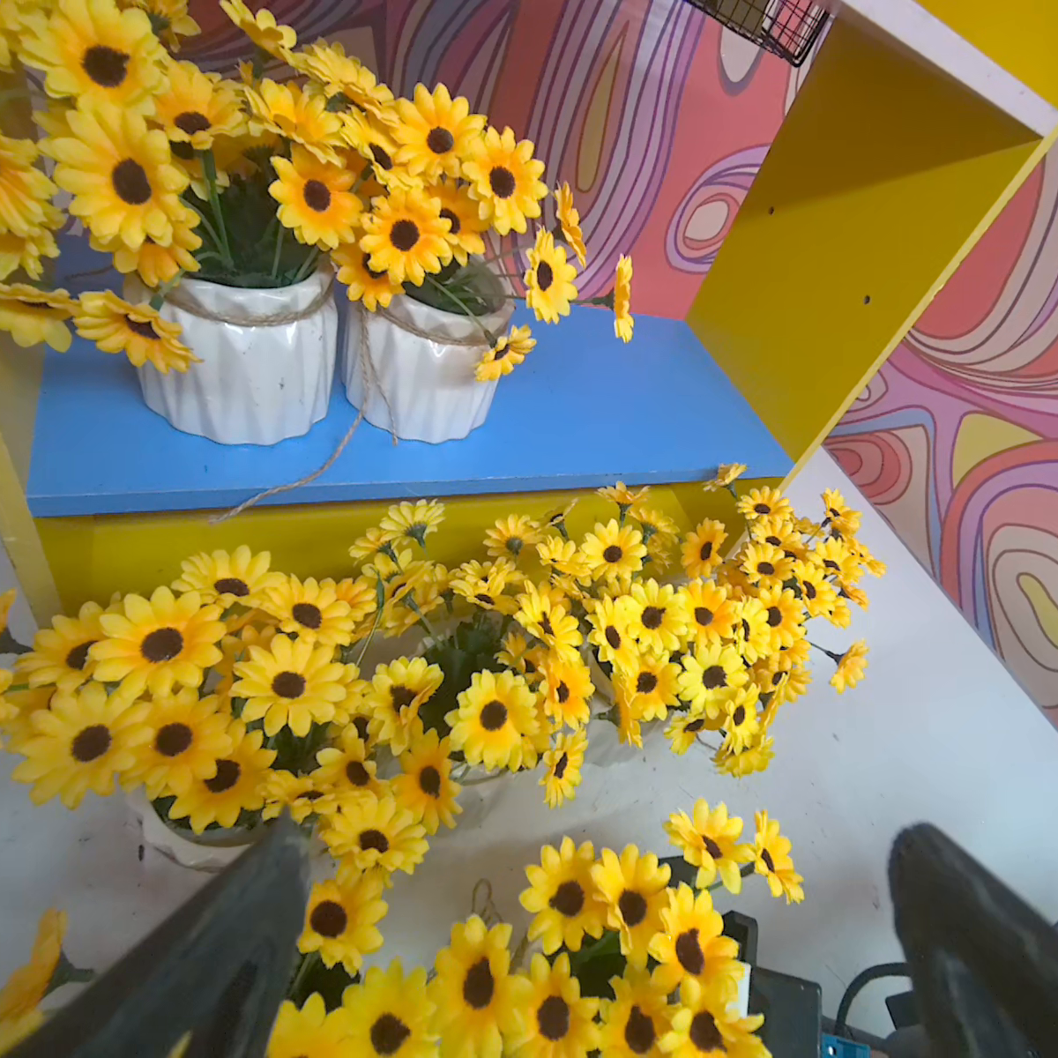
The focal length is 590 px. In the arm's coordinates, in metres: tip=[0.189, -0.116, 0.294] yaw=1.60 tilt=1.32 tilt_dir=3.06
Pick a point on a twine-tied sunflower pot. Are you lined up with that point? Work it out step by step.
Twine-tied sunflower pot: pixel (253, 391)
Where the gripper would land, going straight down: (403, 1036)
Offset right in the picture ~ -0.130 m
Offset up in the picture ~ 0.209 m
Picture right, in the arm's axes = (cos(yaw), sin(yaw)) = (cos(1.60), sin(1.60)) = (-0.029, 1.000)
Picture up, in the arm's axes = (-sin(yaw), cos(yaw)) = (-1.000, -0.029)
Move = offset right * picture right + offset up * picture up = -0.130 * (-0.029, 1.000) + 0.209 * (-1.000, -0.029) = (-0.205, -0.136) m
New position = tip + move = (0.189, -0.116) + (-0.205, -0.136) = (-0.016, -0.252) m
Length of the move = sqrt((-0.205)**2 + (-0.136)**2) = 0.246 m
Lined up (within 0.02 m)? 0.246 >= 0.02, so no
